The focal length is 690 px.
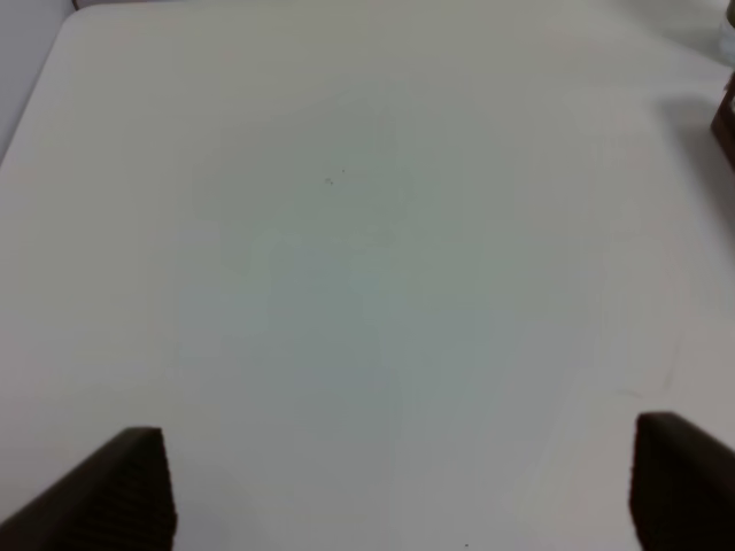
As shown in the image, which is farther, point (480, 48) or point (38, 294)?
point (480, 48)

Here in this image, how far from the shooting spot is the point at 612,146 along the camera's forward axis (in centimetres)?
49.8

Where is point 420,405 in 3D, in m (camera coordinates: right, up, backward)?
(0.025, -0.067, -0.368)

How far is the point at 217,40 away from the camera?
1.892ft

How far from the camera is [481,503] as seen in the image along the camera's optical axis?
33.6cm

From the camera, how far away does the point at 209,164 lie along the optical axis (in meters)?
0.483

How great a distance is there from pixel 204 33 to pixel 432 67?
0.192 meters

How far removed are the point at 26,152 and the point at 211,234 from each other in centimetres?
15.8

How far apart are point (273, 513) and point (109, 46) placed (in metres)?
0.417

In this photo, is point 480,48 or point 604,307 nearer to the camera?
point 604,307

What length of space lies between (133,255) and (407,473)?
0.216 metres

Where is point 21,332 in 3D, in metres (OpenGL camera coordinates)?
(-0.198, -0.030, -0.396)

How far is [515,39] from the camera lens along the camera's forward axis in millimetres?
581

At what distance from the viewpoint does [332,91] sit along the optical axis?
21.11 inches

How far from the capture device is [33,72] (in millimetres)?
538

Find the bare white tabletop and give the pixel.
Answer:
(346,230)

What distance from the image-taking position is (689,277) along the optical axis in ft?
1.390

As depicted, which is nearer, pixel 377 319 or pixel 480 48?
pixel 377 319
